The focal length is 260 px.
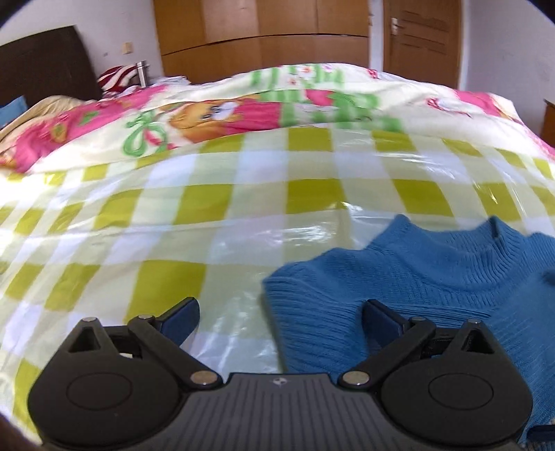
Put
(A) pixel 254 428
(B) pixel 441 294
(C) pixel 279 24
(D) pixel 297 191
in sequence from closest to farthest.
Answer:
(A) pixel 254 428 < (B) pixel 441 294 < (D) pixel 297 191 < (C) pixel 279 24

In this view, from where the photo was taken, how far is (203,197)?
25.4 cm

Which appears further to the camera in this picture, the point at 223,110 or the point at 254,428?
the point at 223,110

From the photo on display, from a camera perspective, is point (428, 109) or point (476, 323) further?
point (428, 109)

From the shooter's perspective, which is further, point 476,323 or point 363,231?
point 363,231

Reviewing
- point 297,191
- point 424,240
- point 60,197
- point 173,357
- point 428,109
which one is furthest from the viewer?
point 428,109

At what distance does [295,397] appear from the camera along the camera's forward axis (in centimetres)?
5.4

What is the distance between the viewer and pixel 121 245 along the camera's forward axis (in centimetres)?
21.2

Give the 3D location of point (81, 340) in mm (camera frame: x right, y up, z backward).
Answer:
(-73, -36, -69)

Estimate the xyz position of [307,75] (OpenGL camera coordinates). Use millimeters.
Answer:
(82, 489, -650)

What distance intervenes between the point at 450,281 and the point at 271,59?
203.1 centimetres

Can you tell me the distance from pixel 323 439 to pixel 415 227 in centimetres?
18.8

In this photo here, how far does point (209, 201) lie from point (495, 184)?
342mm

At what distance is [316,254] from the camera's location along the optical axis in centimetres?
19.2

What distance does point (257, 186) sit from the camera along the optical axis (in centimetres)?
26.0

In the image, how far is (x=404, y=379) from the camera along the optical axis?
55 millimetres

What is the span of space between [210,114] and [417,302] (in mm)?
402

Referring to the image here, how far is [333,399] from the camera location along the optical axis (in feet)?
0.17

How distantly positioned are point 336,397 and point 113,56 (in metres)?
1.91

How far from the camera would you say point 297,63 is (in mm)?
1625

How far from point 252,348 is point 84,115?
891 mm

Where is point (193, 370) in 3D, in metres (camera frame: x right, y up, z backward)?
(-0.024, -0.036, -0.063)

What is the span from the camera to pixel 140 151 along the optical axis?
36.2 centimetres
